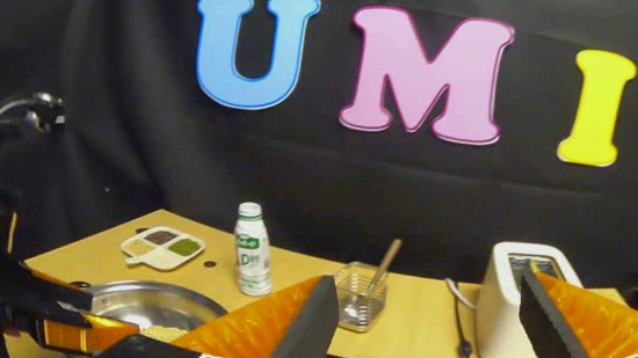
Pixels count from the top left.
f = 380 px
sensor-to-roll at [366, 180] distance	can't see any roll
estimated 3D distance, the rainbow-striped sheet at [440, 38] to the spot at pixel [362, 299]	no rainbow-striped sheet in this image
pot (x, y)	[144, 307]
